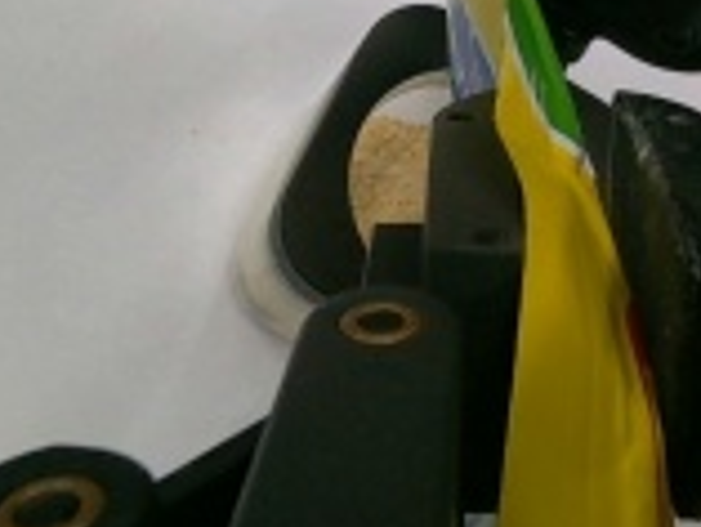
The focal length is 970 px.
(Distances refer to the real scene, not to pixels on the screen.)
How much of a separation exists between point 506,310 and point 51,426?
8.12 inches

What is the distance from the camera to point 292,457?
65 millimetres

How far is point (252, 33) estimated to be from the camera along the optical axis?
29.5cm

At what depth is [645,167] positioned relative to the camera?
93mm

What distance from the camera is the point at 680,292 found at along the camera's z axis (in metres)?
0.080

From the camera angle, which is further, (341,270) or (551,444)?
(341,270)

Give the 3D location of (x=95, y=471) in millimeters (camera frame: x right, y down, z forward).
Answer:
(-16, 13, 68)

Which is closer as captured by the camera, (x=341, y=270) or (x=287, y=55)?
(x=341, y=270)

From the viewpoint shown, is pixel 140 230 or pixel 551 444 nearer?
pixel 551 444

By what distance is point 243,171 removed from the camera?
289 millimetres

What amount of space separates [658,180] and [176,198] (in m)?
0.209

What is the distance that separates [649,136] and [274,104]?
0.676ft

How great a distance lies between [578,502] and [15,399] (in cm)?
21.4

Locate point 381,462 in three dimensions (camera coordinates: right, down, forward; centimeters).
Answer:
(0.2, 1.3, 6.4)

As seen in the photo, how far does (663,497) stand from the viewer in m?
0.084

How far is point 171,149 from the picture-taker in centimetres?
28.5

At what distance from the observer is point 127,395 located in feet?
0.899

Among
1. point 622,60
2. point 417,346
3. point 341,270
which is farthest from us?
point 622,60

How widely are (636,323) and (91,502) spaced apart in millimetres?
50

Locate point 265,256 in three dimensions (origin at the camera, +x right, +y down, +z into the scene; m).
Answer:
(-0.024, -0.002, 0.287)

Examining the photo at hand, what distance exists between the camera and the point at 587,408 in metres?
0.083

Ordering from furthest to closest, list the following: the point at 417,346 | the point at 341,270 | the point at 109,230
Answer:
the point at 109,230 > the point at 341,270 > the point at 417,346
